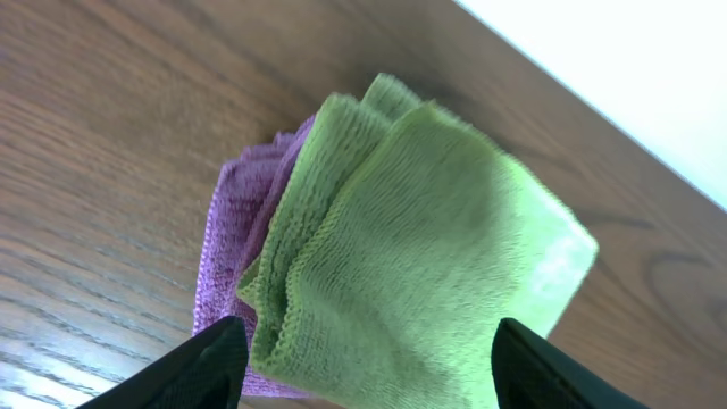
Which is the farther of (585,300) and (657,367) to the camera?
(657,367)

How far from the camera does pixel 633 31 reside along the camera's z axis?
268mm

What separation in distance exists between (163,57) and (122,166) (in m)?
0.064

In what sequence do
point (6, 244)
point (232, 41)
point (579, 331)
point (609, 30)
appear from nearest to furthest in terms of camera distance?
point (6, 244)
point (232, 41)
point (609, 30)
point (579, 331)

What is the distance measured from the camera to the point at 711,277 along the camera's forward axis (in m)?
0.365

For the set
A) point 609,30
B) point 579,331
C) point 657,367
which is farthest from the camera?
point 657,367

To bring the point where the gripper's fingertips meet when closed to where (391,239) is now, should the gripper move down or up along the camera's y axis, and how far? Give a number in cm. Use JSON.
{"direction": "up", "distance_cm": 2.0}

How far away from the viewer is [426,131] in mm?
141

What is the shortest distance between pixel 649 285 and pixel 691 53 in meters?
0.195

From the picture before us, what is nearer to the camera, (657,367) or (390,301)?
(390,301)

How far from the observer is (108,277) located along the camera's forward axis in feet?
0.602

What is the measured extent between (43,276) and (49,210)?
0.103 ft

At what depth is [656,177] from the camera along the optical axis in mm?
348

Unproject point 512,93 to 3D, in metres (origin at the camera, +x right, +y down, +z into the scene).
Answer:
(0.116, -0.089, 0.291)

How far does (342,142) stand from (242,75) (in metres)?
0.117

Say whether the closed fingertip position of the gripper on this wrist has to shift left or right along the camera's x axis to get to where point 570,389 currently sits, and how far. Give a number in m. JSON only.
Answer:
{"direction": "right", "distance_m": 0.035}

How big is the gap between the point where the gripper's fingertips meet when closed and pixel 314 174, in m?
0.060

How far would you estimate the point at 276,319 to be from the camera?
12.6 cm

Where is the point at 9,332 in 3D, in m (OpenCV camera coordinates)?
(-0.163, 0.058, 0.168)

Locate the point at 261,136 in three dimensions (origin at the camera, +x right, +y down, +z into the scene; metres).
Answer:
(-0.062, -0.040, 0.217)

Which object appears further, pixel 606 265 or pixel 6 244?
pixel 606 265

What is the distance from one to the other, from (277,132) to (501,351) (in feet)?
0.533

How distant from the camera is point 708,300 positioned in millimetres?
360

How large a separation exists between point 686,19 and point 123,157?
0.364 metres

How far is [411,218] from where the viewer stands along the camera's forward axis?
0.150m

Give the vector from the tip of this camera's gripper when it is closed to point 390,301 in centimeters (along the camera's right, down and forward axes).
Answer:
(1.1, 0.6, 5.6)

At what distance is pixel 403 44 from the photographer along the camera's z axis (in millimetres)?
258
